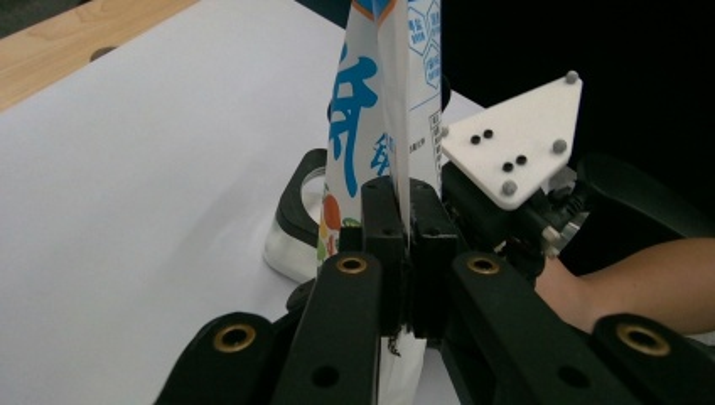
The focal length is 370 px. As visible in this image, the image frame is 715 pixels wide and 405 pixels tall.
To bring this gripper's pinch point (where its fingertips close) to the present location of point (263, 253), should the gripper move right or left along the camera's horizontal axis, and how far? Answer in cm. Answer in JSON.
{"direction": "left", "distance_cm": 8.7}

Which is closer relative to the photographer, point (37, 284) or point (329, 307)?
point (329, 307)

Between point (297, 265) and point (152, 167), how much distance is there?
6.07 inches

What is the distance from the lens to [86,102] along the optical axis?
322 millimetres

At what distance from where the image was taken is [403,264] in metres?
0.08

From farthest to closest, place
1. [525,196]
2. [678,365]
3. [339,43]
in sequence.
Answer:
[339,43] > [525,196] > [678,365]

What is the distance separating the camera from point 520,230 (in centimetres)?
16.5

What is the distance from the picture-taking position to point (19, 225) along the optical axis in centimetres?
25.1

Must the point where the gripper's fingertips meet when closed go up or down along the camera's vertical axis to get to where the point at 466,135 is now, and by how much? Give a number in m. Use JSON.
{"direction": "up", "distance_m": 0.033}

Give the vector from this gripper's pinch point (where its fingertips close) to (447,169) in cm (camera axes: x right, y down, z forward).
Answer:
(3.4, -1.8, 6.9)

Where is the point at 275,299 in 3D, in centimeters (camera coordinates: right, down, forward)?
(-6.4, 7.5, 28.4)

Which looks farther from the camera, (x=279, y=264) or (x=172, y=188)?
(x=172, y=188)

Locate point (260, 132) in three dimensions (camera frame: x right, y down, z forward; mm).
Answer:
(-98, -71, 371)

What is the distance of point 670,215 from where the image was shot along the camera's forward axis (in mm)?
449

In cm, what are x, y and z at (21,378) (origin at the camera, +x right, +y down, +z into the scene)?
(-19.3, 10.1, 20.9)

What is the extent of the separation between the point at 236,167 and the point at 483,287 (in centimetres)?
30.6

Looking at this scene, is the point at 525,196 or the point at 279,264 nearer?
the point at 525,196

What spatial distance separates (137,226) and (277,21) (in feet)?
1.11

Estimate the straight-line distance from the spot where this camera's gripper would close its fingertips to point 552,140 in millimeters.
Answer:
93

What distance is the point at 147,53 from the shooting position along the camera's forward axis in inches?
14.84

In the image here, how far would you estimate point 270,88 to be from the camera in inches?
16.18

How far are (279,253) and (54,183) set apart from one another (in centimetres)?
17.9

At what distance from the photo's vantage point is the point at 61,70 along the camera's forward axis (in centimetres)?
35.3

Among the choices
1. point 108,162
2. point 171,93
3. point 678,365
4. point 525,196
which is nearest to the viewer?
point 678,365

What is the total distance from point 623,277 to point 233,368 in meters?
0.36

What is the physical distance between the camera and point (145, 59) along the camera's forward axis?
372 millimetres
